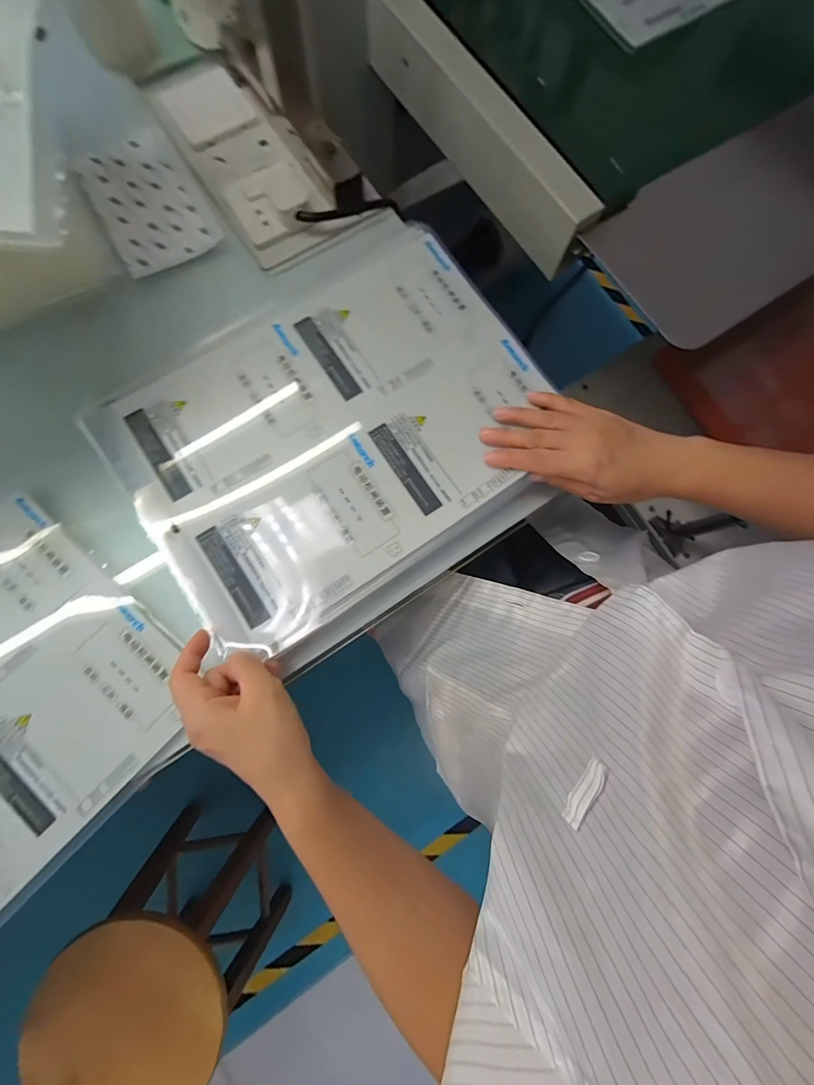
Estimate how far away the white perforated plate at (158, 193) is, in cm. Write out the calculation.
Opposite edges: (117, 144), (183, 264)
True span ≈ 15.0 cm
Span in pixels = √((183 − 117)² + (264 − 144)²) = 137 px
Focal length ≈ 400 px
Distance from the camera = focal length × true span ÷ span in pixels = 400 × 15.0 ÷ 137 = 43.8 cm
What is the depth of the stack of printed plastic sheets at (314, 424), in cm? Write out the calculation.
Opposite edges: (165, 561), (526, 349)
True span ≈ 41.0 cm
Span in pixels = √((526 − 165)² + (561 − 349)²) = 419 px
Distance from the camera = focal length × true span ÷ span in pixels = 400 × 41.0 ÷ 419 = 39.1 cm
